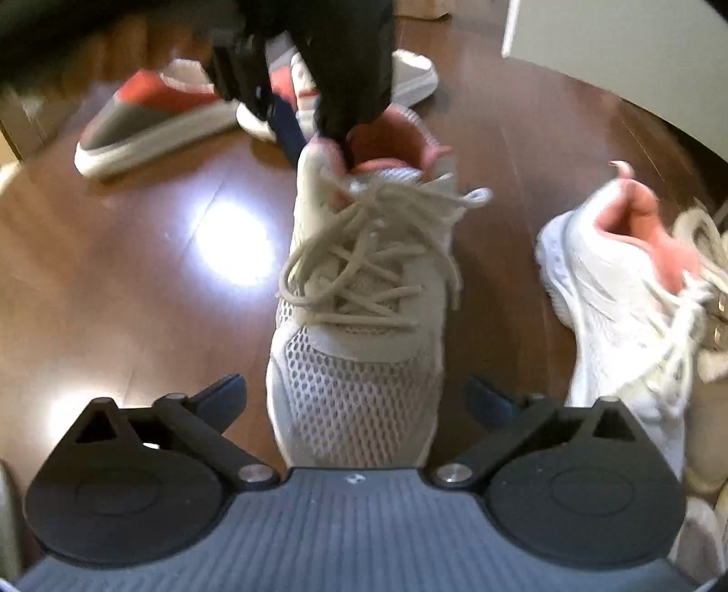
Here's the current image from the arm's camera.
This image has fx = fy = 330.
1. Which has the larger distance to the camera, point x=538, y=334 or point x=379, y=237?
Point x=538, y=334 is farther.
2. Tell me if point x=417, y=80 is nearer to the camera than 20 centimeters.
No.
3. camera to point x=331, y=36 distance pls
Measure in cm.
Roughly 12.1 centimeters from the viewpoint.
4. What distance is point x=242, y=143 from the camera at in cm?
Roughly 32.8 centimeters from the viewpoint.
5. what depth is point x=603, y=481 at
Measure in cm.
Somewhere near 4.4 centimeters.
